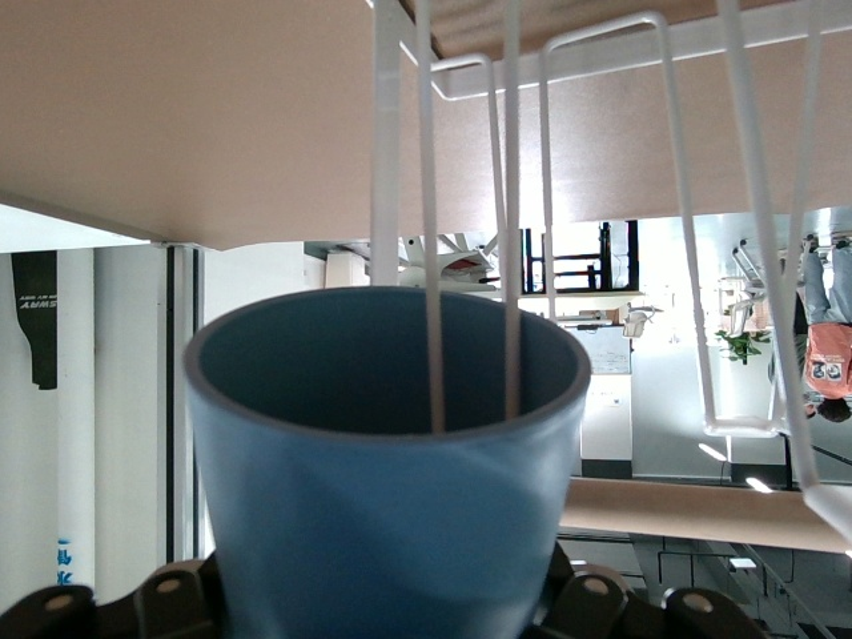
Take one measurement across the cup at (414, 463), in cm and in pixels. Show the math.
True size: about 6.3 cm
Opposite edges: (200, 463), (573, 463)
Size in the image = 573 - 200 = 373 px
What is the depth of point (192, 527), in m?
0.615
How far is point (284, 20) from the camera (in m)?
0.185
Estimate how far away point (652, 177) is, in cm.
39.0
